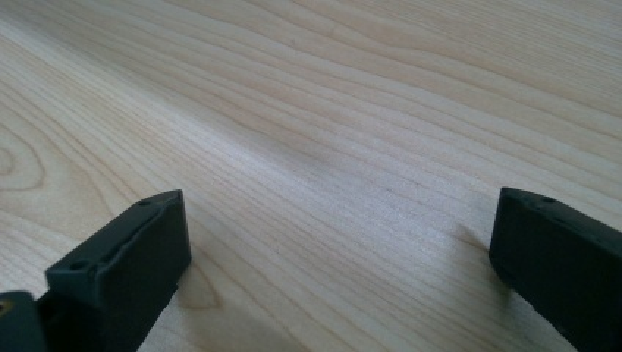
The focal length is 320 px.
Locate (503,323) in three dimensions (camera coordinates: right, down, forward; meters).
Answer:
(0.054, 0.042, 0.089)

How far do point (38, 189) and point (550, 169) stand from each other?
17.6 cm

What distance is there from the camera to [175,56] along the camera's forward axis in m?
0.135

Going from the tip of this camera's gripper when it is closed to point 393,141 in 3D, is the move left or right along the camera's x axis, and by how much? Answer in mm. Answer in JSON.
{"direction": "right", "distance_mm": 21}

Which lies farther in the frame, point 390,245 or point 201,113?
point 201,113

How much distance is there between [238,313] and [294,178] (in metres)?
0.045

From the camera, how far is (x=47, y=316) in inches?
1.91

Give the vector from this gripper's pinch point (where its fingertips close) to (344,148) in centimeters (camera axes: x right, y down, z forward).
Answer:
(0.3, -1.6, 0.2)

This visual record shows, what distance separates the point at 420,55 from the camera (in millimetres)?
135

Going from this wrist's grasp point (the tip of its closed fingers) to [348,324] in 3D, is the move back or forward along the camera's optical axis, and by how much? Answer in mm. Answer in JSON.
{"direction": "back", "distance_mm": 24}

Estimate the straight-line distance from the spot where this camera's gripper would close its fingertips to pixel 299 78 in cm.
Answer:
5.1

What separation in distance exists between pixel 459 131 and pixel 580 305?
0.071 meters

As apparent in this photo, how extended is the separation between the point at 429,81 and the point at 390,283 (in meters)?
0.082

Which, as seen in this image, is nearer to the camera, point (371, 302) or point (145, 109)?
point (371, 302)

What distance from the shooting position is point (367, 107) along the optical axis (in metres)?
0.123

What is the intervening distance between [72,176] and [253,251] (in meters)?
0.069

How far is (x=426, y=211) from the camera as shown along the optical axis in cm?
10.4

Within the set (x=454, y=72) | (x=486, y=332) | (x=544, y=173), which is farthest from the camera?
(x=454, y=72)

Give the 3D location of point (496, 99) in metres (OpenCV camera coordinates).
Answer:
(0.073, -0.030, 0.125)

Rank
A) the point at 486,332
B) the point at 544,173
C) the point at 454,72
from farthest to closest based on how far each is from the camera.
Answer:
the point at 454,72, the point at 544,173, the point at 486,332

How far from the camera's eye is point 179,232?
0.074m

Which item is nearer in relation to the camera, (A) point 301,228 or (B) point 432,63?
(A) point 301,228

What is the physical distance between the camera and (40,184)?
108mm

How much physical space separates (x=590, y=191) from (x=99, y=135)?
17.4 cm

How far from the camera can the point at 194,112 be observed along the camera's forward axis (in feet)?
0.400

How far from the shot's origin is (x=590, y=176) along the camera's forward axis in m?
0.110

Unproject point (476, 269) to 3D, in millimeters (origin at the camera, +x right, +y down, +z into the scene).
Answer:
(50, 28, 96)
